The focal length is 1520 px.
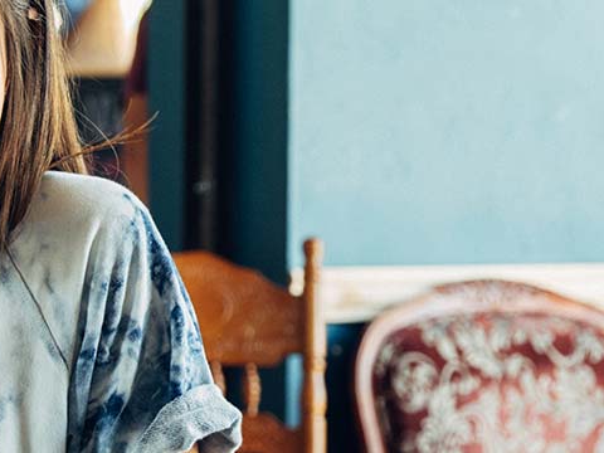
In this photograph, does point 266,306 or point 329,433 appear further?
point 329,433

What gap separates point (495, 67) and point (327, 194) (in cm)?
33

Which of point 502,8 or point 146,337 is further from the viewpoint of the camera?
point 502,8

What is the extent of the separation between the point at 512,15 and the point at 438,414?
64 cm

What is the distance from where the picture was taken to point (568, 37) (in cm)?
232

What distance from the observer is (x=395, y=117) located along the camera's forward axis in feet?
7.17

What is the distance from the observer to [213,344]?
1.79 metres

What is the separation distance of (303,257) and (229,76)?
1.02 ft

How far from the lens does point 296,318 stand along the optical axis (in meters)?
1.87

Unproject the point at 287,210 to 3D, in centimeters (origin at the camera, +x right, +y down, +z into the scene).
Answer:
(-2, -2, 210)

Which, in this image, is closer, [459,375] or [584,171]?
[459,375]

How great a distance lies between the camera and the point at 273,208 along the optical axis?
215cm

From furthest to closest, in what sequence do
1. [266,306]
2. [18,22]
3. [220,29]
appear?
[220,29] → [266,306] → [18,22]

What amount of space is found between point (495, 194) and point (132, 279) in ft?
4.56

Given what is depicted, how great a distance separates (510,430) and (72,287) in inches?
45.6

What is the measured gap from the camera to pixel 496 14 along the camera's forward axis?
2.25m

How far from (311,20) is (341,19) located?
0.05m

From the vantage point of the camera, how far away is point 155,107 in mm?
2340

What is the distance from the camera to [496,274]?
2278 millimetres

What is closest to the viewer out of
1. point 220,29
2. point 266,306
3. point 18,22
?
point 18,22

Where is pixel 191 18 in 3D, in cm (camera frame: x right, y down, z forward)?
(-16, -30, 222)

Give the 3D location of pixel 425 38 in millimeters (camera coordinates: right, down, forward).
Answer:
(169, -263, 2195)

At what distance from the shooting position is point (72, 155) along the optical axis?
986 mm
